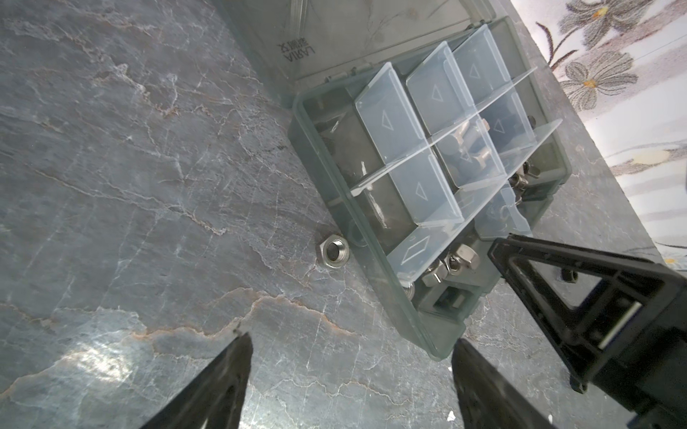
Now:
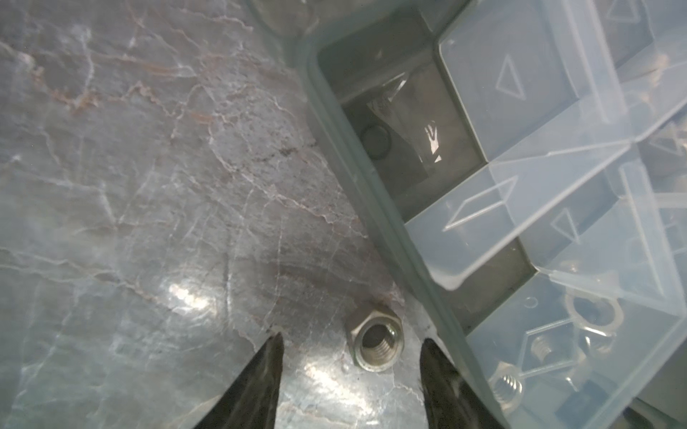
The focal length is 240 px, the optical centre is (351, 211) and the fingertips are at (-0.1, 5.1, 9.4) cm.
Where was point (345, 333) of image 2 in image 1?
[316, 252]
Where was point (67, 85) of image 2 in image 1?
[162, 102]
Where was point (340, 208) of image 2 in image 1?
[311, 180]
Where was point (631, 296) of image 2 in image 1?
[449, 221]
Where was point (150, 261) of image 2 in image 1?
[202, 202]
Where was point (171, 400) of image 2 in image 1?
[210, 289]
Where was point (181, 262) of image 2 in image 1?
[220, 203]
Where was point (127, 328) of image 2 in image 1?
[185, 241]
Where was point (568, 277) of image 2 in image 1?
[428, 223]
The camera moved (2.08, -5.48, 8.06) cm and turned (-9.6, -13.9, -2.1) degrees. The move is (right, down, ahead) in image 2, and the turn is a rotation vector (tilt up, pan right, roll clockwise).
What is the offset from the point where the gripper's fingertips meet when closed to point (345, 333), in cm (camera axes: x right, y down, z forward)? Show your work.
In image 1: (316, 252)
Lens distortion: small
With the camera's turn undone = (316, 252) rotated by (9.6, 13.9, 2.1) degrees = (374, 211)
Parallax in y = 211 − 333 = -122 px
Pixels from centre = 211 − 211 = 0 px
Depth = (focal length × move down − pixels from centre × move ahead) ÷ parallax = (240 × (-5.48) − 0 × 8.06) ÷ (-122) = (-1315.2 − 0) ÷ (-122) = -1315.2 ÷ (-122) = 10.8 cm
Right of the camera ≈ -0.3 cm
Down from the camera ≈ 5.1 cm
Offset = (right, down, depth) − fingertips = (-0.3, 5.1, 10.8) − (-0.1, 5.1, 9.4) = (-0.2, 0.0, 1.4) cm
Between the fingers? maybe
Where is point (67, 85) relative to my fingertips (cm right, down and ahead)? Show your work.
In image 1: (162, 102)
Lens distortion: small
With the camera's turn undone = (162, 102) rotated by (9.6, 13.9, 2.1) degrees = (235, 64)
Parallax in x = 235 − 67 = 168 px
Pixels from centre = 235 − 351 = -116 px
Depth = (focal length × move right − pixels from centre × move ahead) ÷ parallax = (240 × 2.08 − (-116) × 8.06) ÷ 168 = (499.2 − (-934.96)) ÷ 168 = 1434.16 ÷ 168 = 8.5 cm
Right of the camera ≈ -10.1 cm
Down from the camera ≈ -4.2 cm
Offset = (right, down, depth) − fingertips = (-10.1, -4.2, 8.5) − (-0.1, 5.1, 9.4) = (-10.0, -9.3, -0.9) cm
Between the fingers? no
